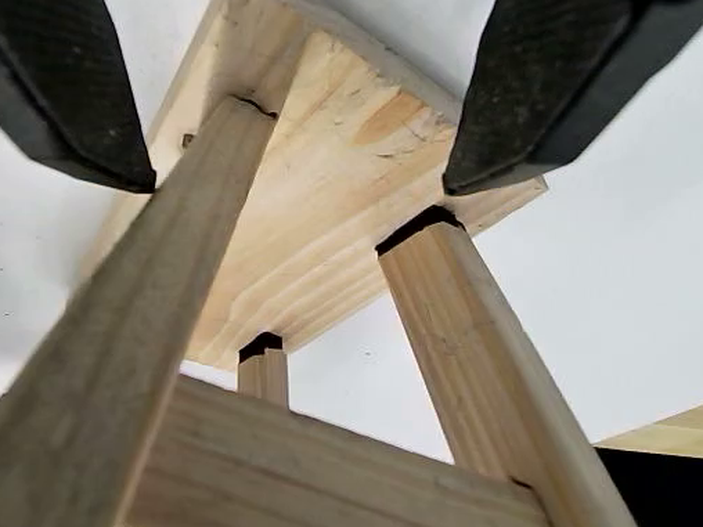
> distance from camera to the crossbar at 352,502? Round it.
0.08 m
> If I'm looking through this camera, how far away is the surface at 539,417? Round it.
0.11 m
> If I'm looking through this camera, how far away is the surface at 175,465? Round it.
0.06 m
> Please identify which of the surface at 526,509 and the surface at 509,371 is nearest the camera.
The surface at 526,509
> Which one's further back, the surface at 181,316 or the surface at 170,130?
The surface at 170,130
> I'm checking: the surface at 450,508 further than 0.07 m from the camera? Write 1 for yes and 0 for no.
1
